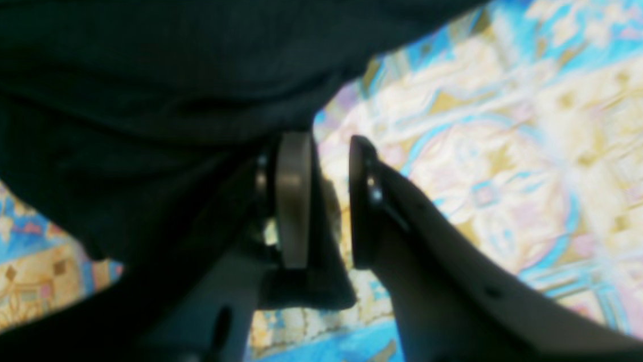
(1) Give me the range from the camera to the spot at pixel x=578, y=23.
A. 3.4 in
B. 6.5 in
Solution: B.
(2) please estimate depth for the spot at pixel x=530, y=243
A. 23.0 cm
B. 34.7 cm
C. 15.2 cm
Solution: C.
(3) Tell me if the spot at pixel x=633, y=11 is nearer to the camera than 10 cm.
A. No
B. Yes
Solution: A.
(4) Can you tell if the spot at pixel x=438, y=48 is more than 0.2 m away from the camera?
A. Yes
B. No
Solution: B.
